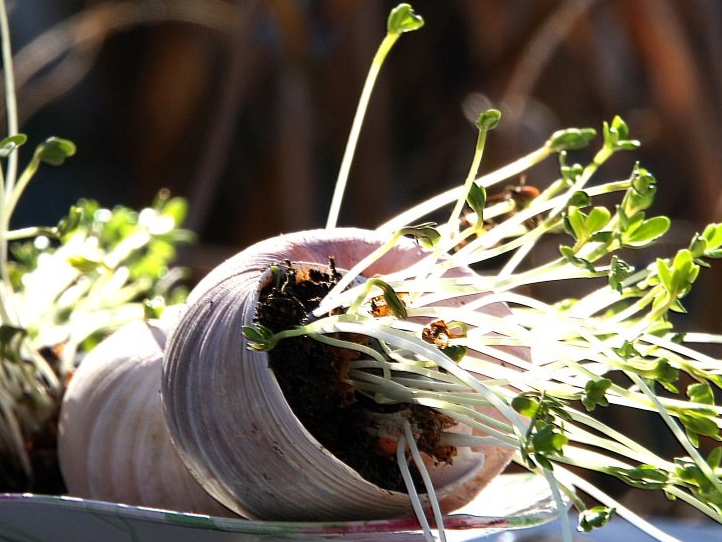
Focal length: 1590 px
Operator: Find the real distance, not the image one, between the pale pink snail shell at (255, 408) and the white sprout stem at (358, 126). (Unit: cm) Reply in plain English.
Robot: I get 3.5 cm.
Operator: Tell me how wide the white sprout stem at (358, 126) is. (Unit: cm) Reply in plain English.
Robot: My estimate is 0.1 cm.
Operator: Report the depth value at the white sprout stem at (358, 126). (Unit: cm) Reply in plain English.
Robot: Its depth is about 15.1 cm.
